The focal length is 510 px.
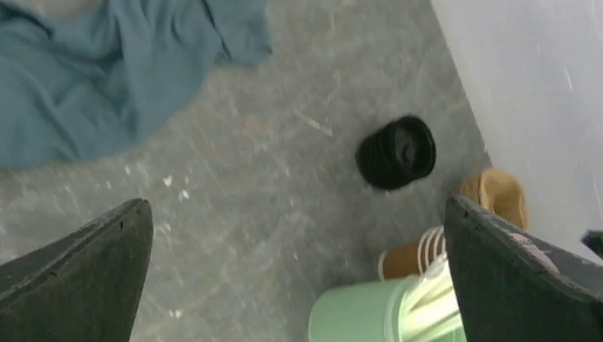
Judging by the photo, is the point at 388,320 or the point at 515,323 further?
the point at 388,320

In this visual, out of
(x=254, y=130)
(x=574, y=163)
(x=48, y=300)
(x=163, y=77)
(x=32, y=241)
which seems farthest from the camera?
(x=574, y=163)

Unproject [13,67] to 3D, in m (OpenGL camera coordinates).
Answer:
(-0.275, 0.099, -0.475)

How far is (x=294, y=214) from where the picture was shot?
0.65 m

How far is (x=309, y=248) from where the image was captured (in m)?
0.65

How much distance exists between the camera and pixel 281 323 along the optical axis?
60.3cm

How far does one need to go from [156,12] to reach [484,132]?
24.80 inches

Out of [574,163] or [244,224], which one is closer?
[244,224]

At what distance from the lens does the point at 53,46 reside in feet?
1.67

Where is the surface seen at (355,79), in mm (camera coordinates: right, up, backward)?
(84, 144, -781)

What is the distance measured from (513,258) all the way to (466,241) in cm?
2.8

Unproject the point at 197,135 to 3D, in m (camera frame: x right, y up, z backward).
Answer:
(-0.125, 0.043, -0.605)

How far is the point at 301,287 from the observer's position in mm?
631

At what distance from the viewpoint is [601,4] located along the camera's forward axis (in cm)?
76.1

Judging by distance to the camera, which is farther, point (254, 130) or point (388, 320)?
point (254, 130)

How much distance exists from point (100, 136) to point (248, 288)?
236mm

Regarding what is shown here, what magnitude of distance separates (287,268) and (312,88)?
0.26 meters

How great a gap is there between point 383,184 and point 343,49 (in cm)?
22.3

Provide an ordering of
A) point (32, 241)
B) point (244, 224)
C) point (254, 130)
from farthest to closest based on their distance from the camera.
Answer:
point (254, 130) → point (244, 224) → point (32, 241)

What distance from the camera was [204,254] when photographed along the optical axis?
0.57 metres

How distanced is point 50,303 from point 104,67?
490 millimetres

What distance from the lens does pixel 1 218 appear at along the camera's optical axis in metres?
0.47

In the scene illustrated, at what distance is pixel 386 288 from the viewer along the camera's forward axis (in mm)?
545
